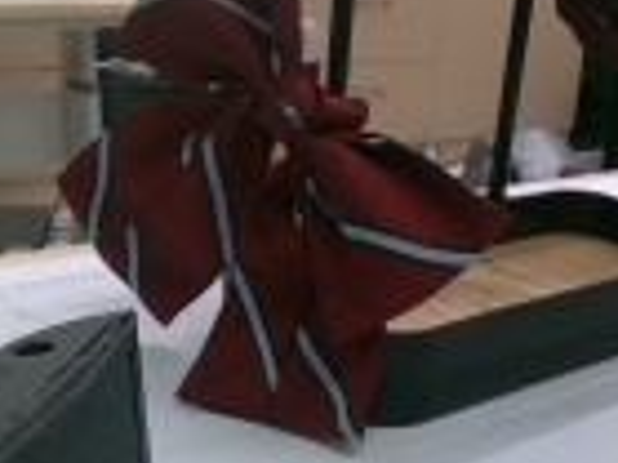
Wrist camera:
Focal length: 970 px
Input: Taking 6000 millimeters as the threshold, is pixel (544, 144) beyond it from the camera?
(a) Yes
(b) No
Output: b
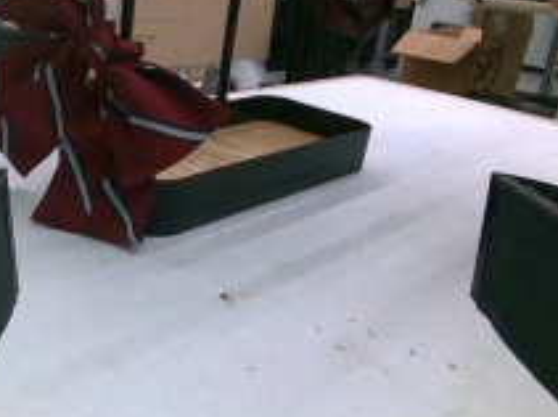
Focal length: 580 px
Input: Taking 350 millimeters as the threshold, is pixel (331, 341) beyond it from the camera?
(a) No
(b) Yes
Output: a
